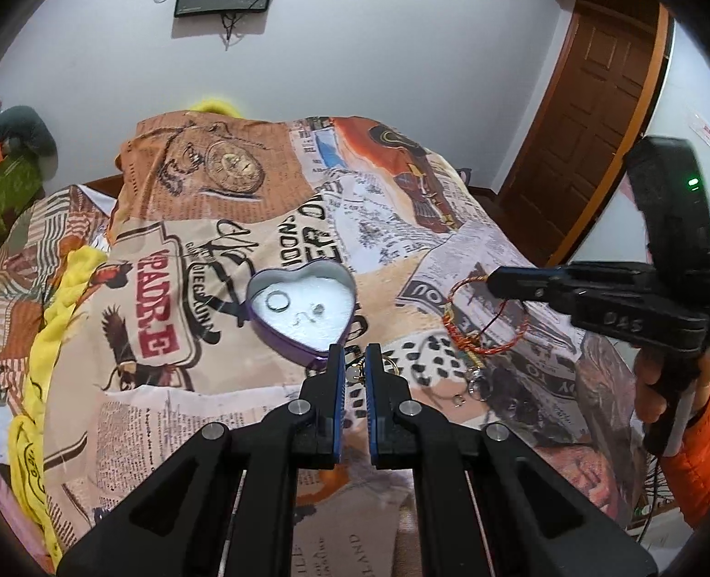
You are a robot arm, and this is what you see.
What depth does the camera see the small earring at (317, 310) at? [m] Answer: 0.247m.
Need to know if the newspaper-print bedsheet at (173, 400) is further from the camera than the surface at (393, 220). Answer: No.
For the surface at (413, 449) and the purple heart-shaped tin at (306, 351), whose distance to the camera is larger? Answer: The purple heart-shaped tin at (306, 351).
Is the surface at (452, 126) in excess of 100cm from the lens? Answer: Yes.
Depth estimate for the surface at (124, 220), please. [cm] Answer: 32.6cm.
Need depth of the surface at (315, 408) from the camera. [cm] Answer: 8.0cm.
